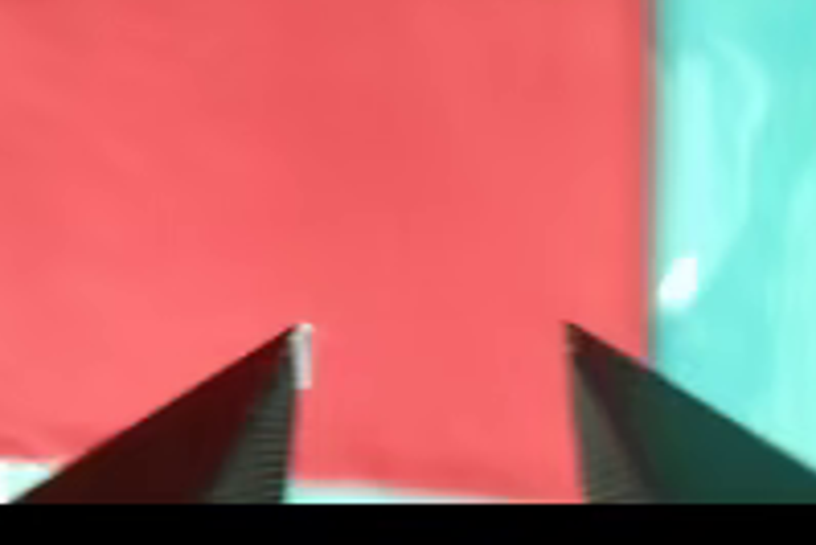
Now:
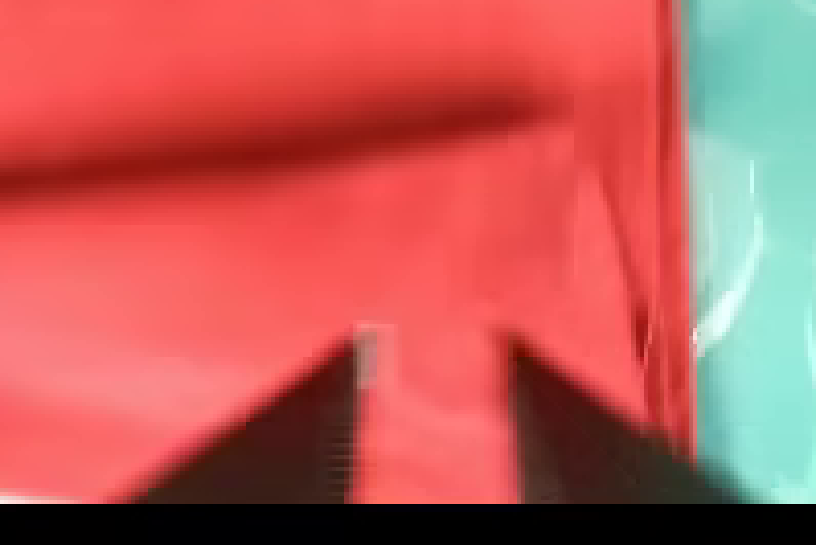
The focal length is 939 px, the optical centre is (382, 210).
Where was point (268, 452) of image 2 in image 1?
on the gripper
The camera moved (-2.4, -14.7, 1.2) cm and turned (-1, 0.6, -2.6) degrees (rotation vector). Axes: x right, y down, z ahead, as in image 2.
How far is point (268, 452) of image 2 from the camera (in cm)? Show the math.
Same point in image 1: it moves with the camera, so can't triangulate
Depth ~ 11.6 cm
